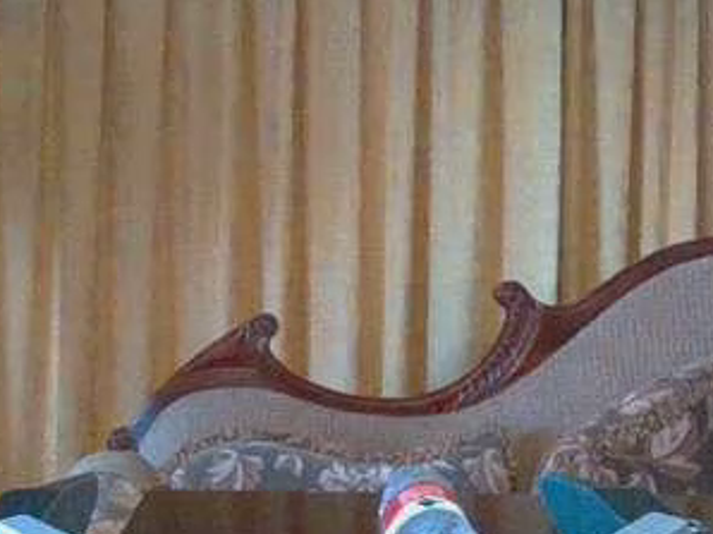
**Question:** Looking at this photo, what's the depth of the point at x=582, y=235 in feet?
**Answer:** I'd estimate 9.0 ft.

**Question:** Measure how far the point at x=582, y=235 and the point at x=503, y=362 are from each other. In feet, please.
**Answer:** Straight line: 2.4 ft.

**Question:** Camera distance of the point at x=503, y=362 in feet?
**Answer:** Somewhere near 7.1 ft.

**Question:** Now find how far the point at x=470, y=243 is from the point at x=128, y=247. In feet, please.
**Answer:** About 3.2 ft, straight-line.

